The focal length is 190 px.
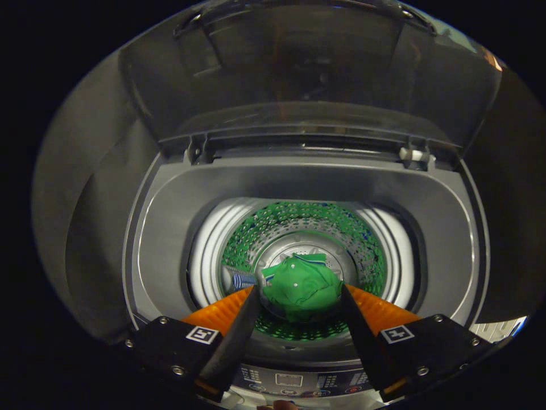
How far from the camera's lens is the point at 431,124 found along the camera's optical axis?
0.374 ft

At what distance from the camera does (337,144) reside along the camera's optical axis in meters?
0.170

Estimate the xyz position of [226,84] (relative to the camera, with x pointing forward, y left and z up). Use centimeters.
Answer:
(12.8, 4.7, 12.1)

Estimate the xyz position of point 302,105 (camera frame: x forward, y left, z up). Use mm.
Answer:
(142, -22, 101)

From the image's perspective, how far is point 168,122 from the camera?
0.550 ft

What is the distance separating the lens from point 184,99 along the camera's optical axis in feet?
0.462

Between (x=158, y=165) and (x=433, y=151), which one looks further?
(x=158, y=165)

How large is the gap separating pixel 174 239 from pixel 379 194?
22.7cm

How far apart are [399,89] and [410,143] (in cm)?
6.7

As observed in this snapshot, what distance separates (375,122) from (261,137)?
4.52 inches

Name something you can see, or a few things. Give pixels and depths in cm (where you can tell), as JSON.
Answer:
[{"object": "washing machine", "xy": [305, 182], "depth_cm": 17.3}, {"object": "green garment", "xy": [300, 287]}, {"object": "shadowed pale wall", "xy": [78, 188]}, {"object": "translucent lid", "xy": [311, 68]}, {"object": "drum", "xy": [300, 228]}]

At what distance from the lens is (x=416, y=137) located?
0.134 meters

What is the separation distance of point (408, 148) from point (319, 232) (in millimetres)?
135

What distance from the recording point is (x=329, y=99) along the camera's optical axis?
0.130 m

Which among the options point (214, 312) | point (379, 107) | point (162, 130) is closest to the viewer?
point (214, 312)

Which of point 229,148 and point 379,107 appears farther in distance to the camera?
point 229,148

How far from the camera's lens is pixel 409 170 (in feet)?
0.429

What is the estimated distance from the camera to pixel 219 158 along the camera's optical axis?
0.200m
